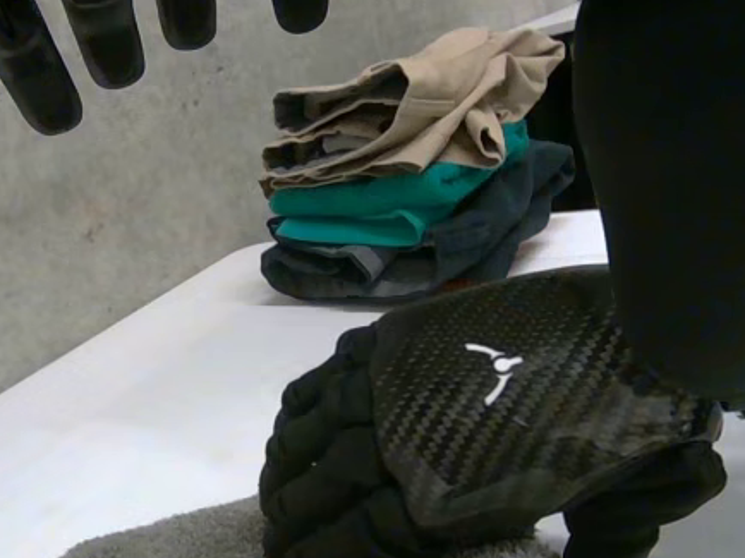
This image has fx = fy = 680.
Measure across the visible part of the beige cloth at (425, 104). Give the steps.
Physical span ≈ 23.6 cm
Endpoints: (276, 122), (542, 90)
Span in the image = √((542 − 276)² + (122 − 90)²) = 268 px
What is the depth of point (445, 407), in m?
0.187
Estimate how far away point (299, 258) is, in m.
0.622
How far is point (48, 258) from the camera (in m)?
0.728
